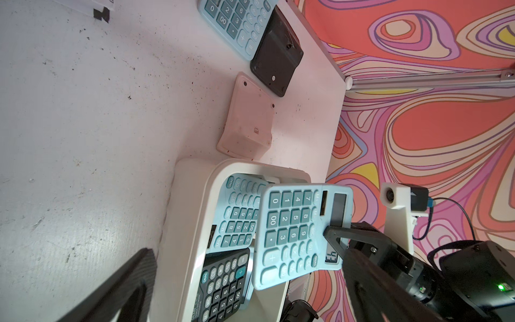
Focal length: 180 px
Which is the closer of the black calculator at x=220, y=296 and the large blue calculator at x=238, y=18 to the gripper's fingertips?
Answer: the black calculator
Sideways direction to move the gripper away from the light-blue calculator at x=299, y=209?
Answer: left
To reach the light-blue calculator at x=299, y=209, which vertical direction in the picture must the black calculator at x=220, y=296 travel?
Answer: up
